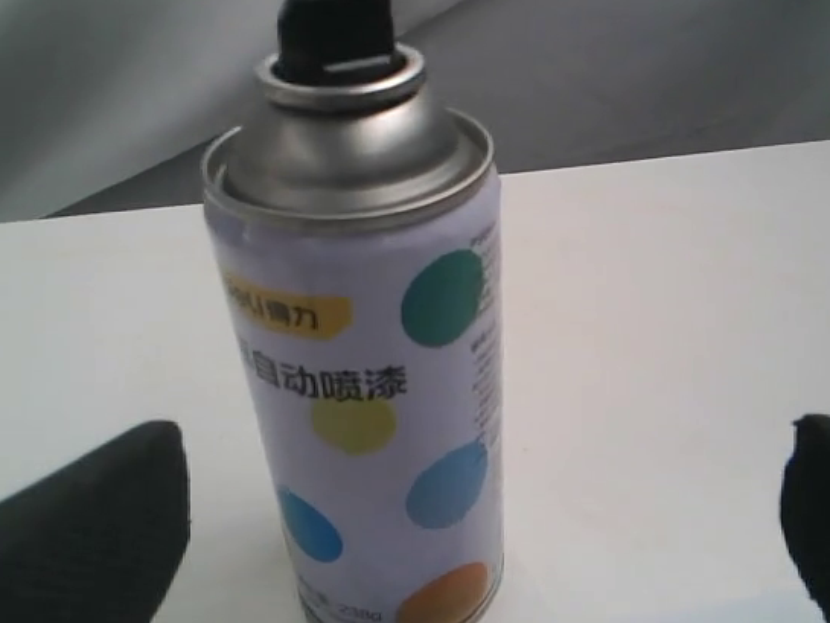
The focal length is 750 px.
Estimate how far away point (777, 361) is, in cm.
29.9
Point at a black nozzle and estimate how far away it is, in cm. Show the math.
Pixel: (337, 37)
Edges: (277, 29), (393, 29)
Size in the image = 393 − 277 = 116 px
Physical size ≈ 2.0 cm
Distance from the camera = focal length × physical size ÷ size in the image = 750 × 2.0 ÷ 116 = 12.9 cm
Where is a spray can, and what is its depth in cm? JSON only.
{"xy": [354, 195], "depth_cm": 13.1}
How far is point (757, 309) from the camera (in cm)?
32.8
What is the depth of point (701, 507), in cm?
24.0
